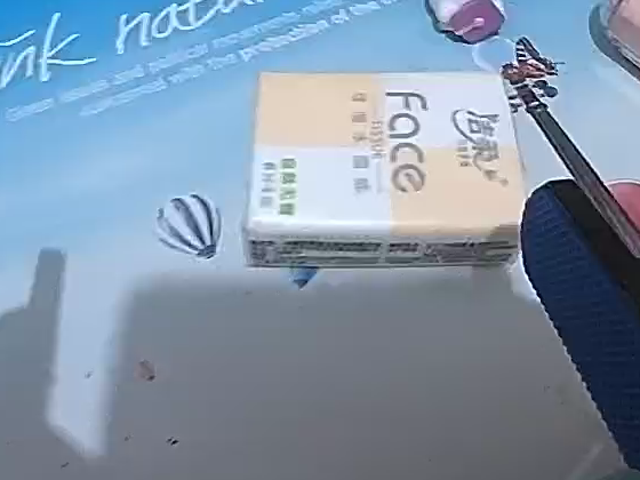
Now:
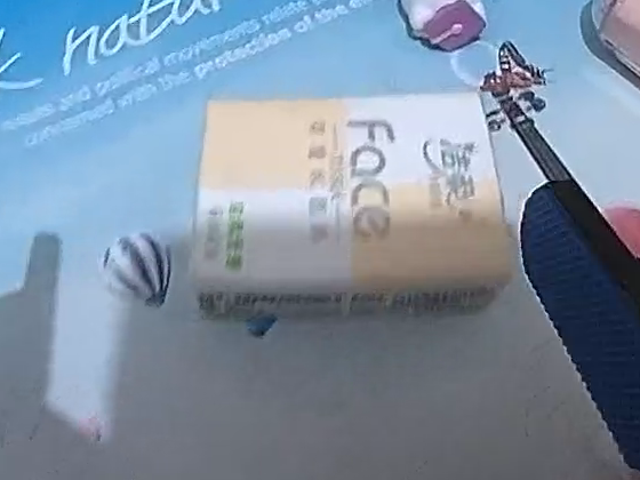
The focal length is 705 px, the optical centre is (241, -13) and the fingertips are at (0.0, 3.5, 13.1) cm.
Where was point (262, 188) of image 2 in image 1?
[311, 145]
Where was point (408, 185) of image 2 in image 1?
[440, 148]
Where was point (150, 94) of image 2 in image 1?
[199, 73]
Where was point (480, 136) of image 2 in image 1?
[502, 109]
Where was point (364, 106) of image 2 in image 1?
[399, 81]
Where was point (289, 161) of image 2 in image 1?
[334, 124]
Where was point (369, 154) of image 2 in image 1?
[405, 120]
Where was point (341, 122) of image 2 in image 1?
[380, 93]
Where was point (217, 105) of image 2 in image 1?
[269, 76]
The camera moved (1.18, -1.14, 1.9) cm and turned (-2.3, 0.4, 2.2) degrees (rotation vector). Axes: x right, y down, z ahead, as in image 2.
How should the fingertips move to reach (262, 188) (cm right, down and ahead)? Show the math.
In image 1: (311, 145)
Lens distortion: small
With the camera's turn undone = (311, 145) rotated by (2.3, -0.4, -2.2) degrees = (311, 113)
Parallax in y = 113 - 188 = -75 px
Pixels from centre = 113 - (-13) = 126 px
Depth = (focal length * move down - pixels from centre * move ahead) / parallax = (705 * (-1.14) - 126 * 1.9) / (-75) = (-803.7 - 239.4) / (-75) = -1043.1 / (-75) = 13.9 cm
Right of the camera = (x - centre x) * depth / focal length = (262 - 241) * 13.9 / 705 = 0.4 cm
Down from the camera = (y - centre y) * depth / focal length = (188 - (-13)) * 13.9 / 705 = 4.0 cm
Offset = (right, down, depth) - fingertips = (0.4, 4.0, 13.9) - (0.0, 3.5, 13.1) = (0.4, 0.5, 0.8) cm
Would closing now pinch that exact spot? maybe
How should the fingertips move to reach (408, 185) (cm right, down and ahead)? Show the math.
In image 1: (440, 148)
Lens distortion: small
With the camera's turn undone = (440, 148) rotated by (2.3, -0.4, -2.2) degrees = (439, 111)
Parallax in y = 111 - 185 = -74 px
Pixels from centre = 111 - (-13) = 124 px
Depth = (focal length * move down - pixels from centre * move ahead) / parallax = (705 * (-1.14) - 124 * 1.9) / (-74) = (-803.7 - 235.6) / (-74) = -1039.3 / (-74) = 14.0 cm
Right of the camera ≈ 3.5 cm
Down from the camera ≈ 4.2 cm
Offset = (right, down, depth) - fingertips = (3.5, 4.2, 14.0) - (0.0, 3.5, 13.1) = (3.5, 0.7, 0.9) cm
Would closing now pinch that exact spot? maybe
